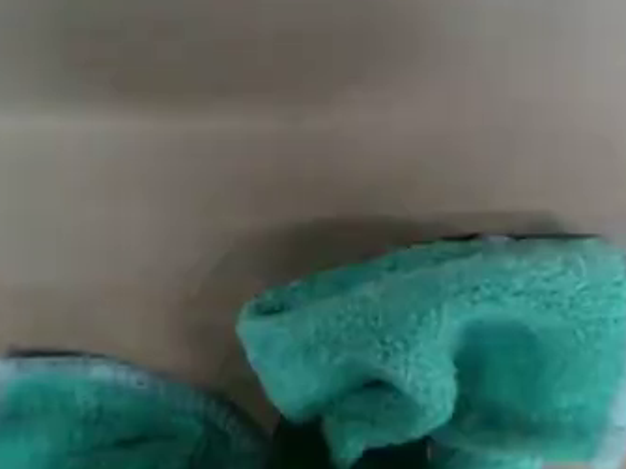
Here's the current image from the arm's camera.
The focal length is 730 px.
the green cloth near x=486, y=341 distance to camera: 14 centimeters
